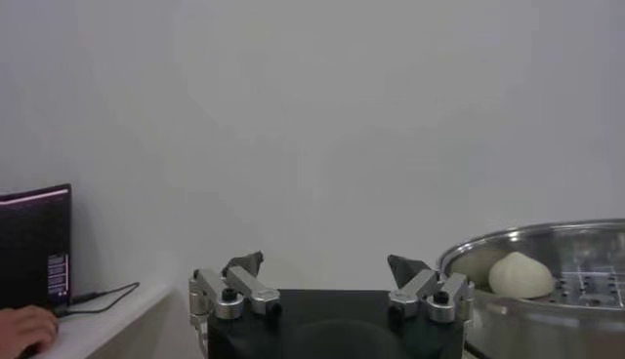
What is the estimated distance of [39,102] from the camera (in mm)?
680

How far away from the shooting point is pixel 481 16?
61.8cm

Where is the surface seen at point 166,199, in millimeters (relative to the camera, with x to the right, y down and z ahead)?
(-313, 40, 678)

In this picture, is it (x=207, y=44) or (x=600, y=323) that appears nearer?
(x=600, y=323)

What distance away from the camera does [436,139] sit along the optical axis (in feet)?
2.114

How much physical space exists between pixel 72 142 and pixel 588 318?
869mm

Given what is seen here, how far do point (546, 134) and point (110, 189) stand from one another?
90.2 centimetres

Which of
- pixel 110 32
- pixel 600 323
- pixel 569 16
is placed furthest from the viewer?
pixel 110 32

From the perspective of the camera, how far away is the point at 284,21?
0.642 metres

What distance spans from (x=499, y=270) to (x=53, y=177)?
2.849ft

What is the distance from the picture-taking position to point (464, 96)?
2.079ft

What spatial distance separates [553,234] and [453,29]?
413 millimetres

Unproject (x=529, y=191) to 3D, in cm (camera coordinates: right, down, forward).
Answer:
(43.2, 2.2, 63.8)

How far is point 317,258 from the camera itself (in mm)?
672

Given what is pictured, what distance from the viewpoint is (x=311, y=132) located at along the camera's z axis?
65.8 cm

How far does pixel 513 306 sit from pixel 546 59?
559mm

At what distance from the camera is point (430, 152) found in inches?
25.49

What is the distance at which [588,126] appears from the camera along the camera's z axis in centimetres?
62.2

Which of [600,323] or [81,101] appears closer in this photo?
[600,323]

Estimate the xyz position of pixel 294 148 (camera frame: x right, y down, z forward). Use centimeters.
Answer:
(-4.1, -6.5, 66.2)

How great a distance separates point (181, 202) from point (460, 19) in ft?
2.212

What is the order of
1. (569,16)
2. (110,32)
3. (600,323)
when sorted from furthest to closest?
(110,32)
(569,16)
(600,323)
